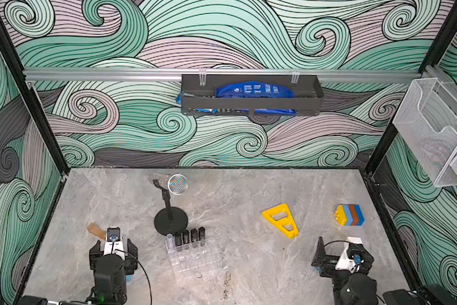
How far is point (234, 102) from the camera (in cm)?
92.8
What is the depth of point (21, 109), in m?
1.001
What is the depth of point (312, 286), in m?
0.934
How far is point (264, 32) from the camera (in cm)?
89.7
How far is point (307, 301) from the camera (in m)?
0.913
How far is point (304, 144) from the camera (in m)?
1.212
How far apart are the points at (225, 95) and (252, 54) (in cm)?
14.7
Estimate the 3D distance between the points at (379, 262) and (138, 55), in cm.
95.3
